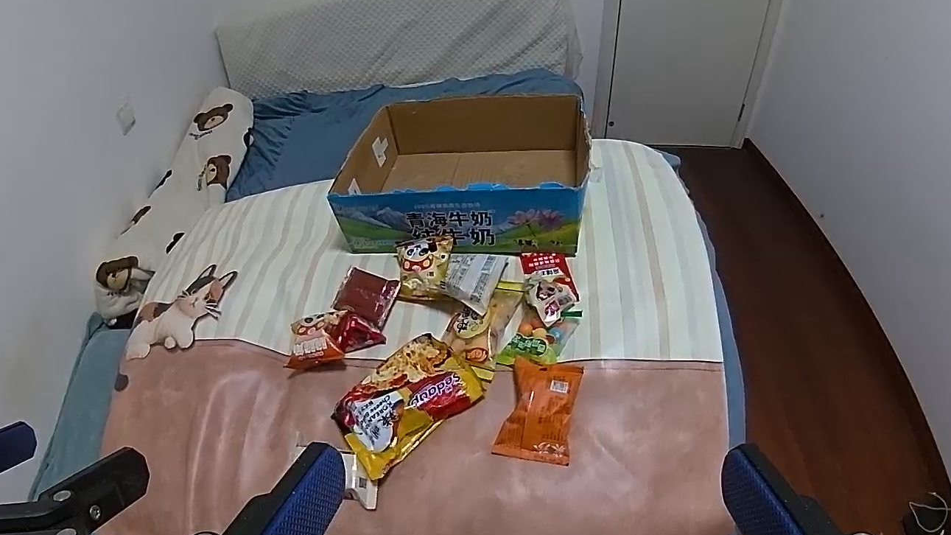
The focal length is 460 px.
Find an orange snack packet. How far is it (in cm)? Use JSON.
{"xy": [534, 432], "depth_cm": 48.7}
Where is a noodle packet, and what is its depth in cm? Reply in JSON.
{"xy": [472, 335], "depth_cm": 56.2}
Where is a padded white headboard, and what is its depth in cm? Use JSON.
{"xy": [472, 26], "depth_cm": 161.1}
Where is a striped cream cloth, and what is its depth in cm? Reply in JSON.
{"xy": [640, 265], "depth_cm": 61.3}
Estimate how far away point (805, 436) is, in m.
1.296
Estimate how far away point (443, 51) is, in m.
1.681
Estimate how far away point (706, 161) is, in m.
2.208
